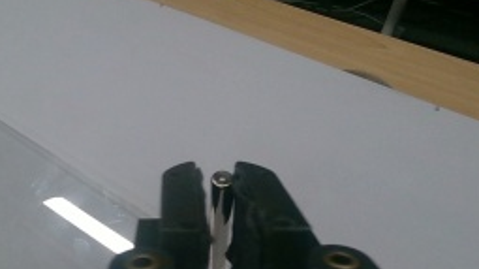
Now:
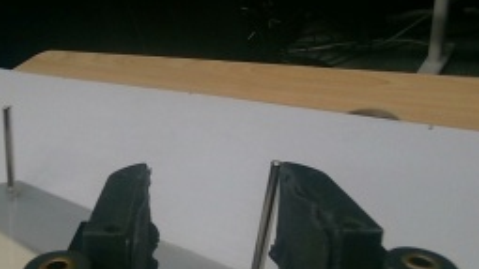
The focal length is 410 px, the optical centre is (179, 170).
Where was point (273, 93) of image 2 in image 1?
[256, 29]
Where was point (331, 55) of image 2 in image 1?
hidden
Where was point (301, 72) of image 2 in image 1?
[290, 12]
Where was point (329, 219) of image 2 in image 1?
on the gripper
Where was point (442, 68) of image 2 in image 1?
hidden
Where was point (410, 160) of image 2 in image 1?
[412, 142]
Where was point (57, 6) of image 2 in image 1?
out of view
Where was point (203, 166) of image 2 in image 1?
[169, 98]
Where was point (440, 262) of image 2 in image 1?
on the gripper
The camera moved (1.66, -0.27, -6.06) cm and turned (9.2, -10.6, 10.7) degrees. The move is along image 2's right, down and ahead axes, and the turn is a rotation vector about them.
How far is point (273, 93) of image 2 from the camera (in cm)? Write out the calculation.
Same point in image 1: (256, 29)
Lens distortion: small
Without the rotation = (256, 29) rotated by (-9.2, 10.6, -10.7) degrees = (310, 76)
Shift in x = 310 - 273 = 37 px
Pixels from centre = 310 - 179 = 131 px
Depth = (focal length * move right - pixels from centre * move ahead) / shift = (410 * 1.66 - 131 * (-6.06)) / 37 = (680.6 - (-793.86)) / 37 = 1474.46 / 37 = 39.9 cm
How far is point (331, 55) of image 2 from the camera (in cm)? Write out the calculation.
Same point in image 1: hidden, so can't triangulate
Depth ~ 178.2 cm
